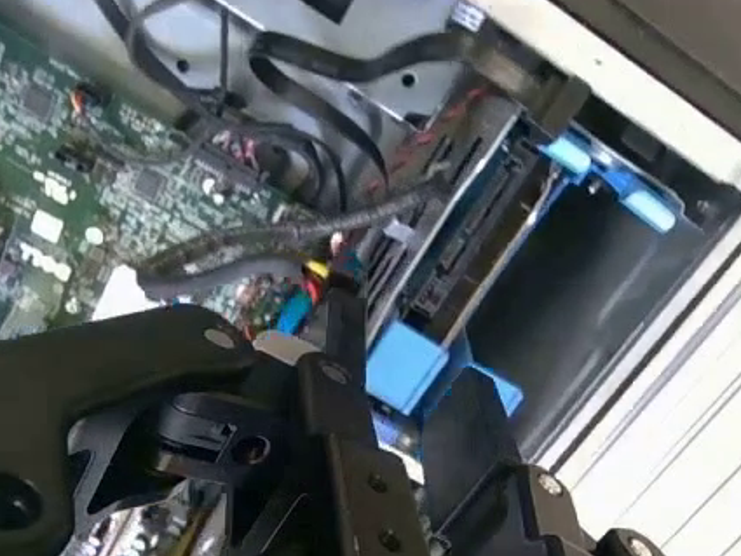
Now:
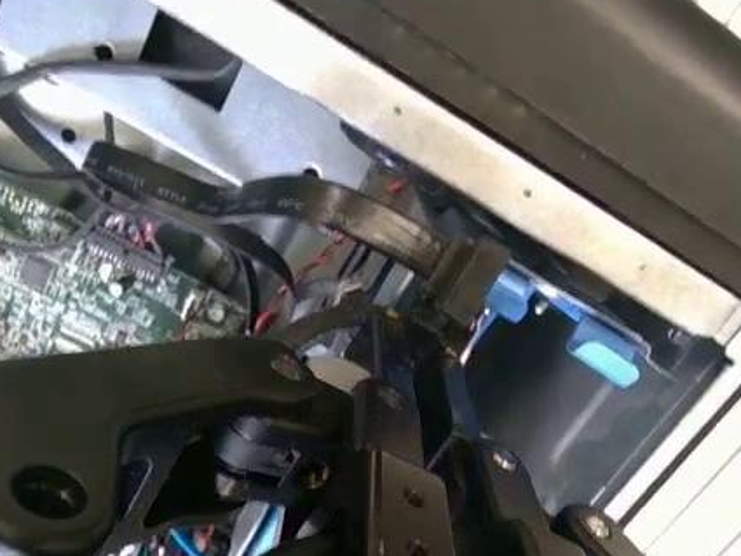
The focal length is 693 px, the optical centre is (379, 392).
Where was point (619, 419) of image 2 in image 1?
[656, 278]
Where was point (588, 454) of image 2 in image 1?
[630, 307]
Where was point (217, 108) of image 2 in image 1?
[337, 22]
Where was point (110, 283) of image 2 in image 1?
[213, 194]
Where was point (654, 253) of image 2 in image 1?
[691, 114]
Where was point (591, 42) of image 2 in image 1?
out of view
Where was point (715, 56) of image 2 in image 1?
out of view
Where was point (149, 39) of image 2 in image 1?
out of view
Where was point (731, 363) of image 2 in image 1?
out of view
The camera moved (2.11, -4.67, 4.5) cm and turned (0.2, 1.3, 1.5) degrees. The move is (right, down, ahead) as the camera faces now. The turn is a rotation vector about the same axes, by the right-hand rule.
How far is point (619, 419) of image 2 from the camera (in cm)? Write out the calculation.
Match in image 1: (656, 278)
Lens distortion: small
Without the rotation = (656, 278) rotated by (-0.2, -1.3, -1.5) degrees = (635, 275)
Disparity in y = 275 - 419 = -144 px
Pixels from centre = 275 - 392 = -117 px
Depth = (focal length × move down - pixels from centre × move ahead) / disparity = (693 × (-4.67) - (-117) × 4.5) / (-144) = (-3236.31 - (-526.5)) / (-144) = -2709.81 / (-144) = 18.8 cm
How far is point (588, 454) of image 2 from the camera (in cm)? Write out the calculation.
Match in image 1: (630, 307)
Lens distortion: small
Without the rotation = (630, 307) rotated by (-0.2, -1.3, -1.5) degrees = (610, 304)
Disparity in y = 304 - 454 = -150 px
Pixels from centre = 304 - 392 = -88 px
Depth = (focal length × move down - pixels from centre × move ahead) / disparity = (693 × (-4.67) - (-88) × 4.5) / (-150) = (-3236.31 - (-396)) / (-150) = -2840.31 / (-150) = 18.9 cm
